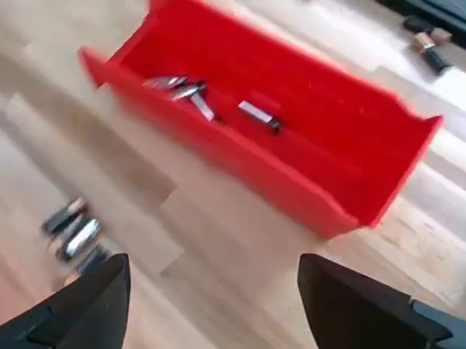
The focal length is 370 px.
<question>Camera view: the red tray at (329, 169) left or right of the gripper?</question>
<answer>Right</answer>
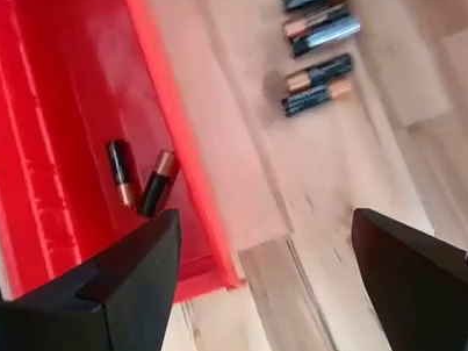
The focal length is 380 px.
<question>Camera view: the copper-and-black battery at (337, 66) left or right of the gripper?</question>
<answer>Right</answer>
